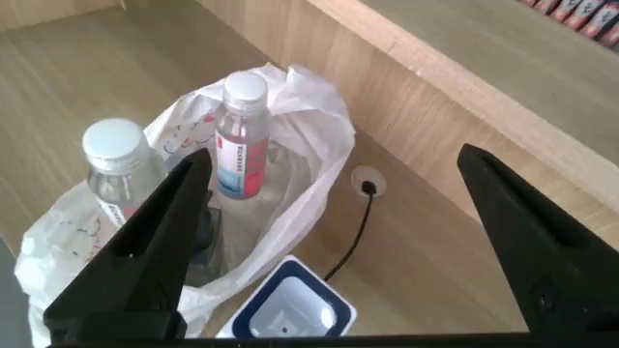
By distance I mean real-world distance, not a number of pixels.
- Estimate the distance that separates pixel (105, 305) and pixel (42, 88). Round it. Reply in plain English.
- They're about 0.55 meters apart.
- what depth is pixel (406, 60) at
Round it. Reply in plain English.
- It's roughly 0.25 meters from the lens.
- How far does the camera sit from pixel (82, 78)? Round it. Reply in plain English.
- Maybe 0.48 meters.
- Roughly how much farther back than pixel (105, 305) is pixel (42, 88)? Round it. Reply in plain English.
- Pixel (42, 88) sits 0.40 meters further back.
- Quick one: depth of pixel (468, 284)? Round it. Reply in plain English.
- About 0.43 meters from the camera.
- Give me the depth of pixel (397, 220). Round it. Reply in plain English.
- Maybe 0.47 meters.
